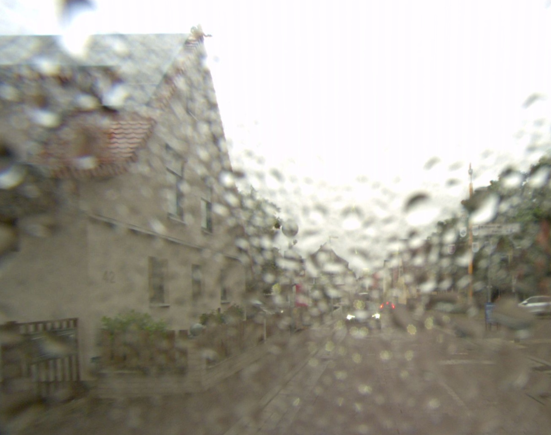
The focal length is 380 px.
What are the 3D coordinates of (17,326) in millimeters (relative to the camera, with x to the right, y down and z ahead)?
(-3782, 1731, 6657)

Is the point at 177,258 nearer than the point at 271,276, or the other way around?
the point at 177,258

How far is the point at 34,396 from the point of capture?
5581 mm

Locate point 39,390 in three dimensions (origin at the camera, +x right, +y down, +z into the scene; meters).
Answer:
(-3.49, 2.66, 6.37)

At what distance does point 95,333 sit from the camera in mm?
6609

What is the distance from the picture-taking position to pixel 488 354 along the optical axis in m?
10.00

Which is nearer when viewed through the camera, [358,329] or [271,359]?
[271,359]

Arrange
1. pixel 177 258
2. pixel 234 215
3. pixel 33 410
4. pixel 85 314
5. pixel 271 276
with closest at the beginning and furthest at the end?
1. pixel 33 410
2. pixel 85 314
3. pixel 177 258
4. pixel 234 215
5. pixel 271 276

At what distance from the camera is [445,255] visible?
32793 mm

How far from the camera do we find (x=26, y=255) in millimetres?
6804

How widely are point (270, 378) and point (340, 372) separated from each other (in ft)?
5.39

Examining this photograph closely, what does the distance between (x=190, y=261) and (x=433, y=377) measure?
6.49 metres

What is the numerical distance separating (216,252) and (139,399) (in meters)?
6.34

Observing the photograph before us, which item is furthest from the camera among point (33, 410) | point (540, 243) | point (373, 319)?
point (540, 243)

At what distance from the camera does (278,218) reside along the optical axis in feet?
88.8

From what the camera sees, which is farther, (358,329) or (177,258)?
(358,329)

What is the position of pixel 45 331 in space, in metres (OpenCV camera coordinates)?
(-3.38, 1.80, 6.56)

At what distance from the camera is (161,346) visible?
7.06 metres

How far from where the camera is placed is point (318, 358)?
1027 centimetres

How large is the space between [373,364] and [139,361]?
5252 mm

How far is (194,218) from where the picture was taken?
10.9 metres

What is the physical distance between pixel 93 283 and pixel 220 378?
8.20ft

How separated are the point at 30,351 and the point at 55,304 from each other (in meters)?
1.16
